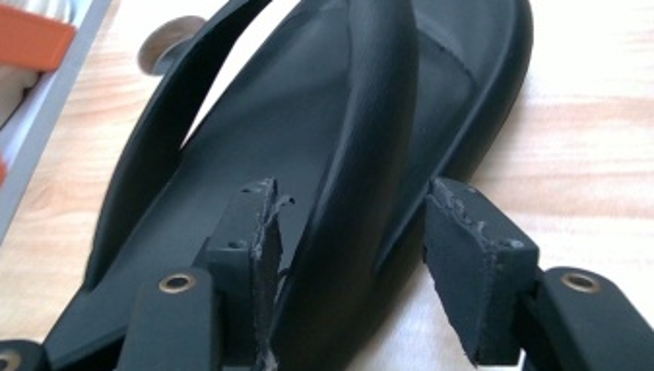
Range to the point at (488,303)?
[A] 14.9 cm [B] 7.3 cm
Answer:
[B] 7.3 cm
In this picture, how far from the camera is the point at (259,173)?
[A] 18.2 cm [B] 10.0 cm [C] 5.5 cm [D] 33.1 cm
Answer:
[A] 18.2 cm
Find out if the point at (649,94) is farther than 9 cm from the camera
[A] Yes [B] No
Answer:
[A] Yes
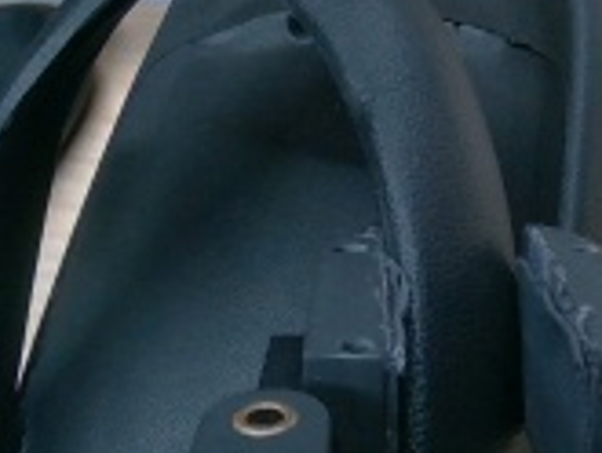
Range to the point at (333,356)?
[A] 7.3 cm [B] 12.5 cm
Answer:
[A] 7.3 cm
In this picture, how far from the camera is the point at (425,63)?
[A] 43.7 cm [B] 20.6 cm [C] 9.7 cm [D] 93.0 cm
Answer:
[C] 9.7 cm
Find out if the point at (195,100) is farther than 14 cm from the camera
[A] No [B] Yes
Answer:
[B] Yes
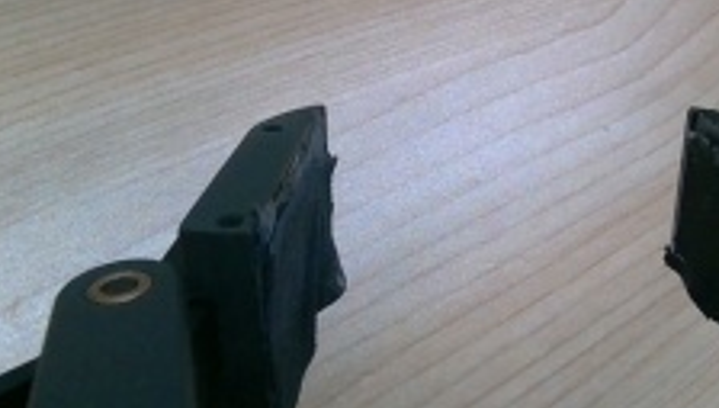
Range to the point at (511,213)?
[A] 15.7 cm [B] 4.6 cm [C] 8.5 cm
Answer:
[A] 15.7 cm
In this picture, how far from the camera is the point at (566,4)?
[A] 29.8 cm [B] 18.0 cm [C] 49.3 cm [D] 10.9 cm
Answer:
[B] 18.0 cm
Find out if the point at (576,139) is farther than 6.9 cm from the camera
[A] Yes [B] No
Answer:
[A] Yes
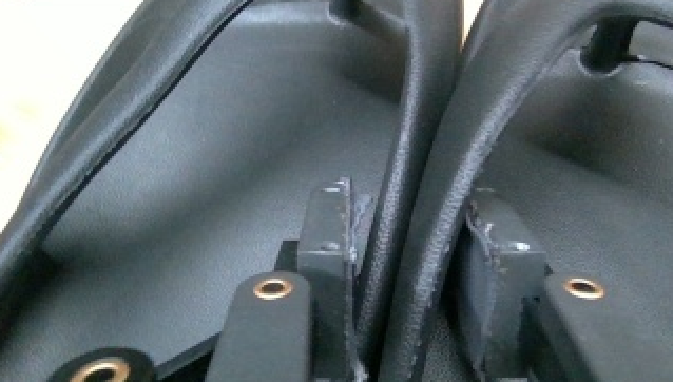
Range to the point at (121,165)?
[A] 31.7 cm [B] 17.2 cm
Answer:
[B] 17.2 cm
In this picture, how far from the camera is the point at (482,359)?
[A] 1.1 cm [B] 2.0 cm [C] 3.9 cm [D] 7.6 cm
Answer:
[D] 7.6 cm
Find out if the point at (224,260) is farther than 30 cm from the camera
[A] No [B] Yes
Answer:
[A] No
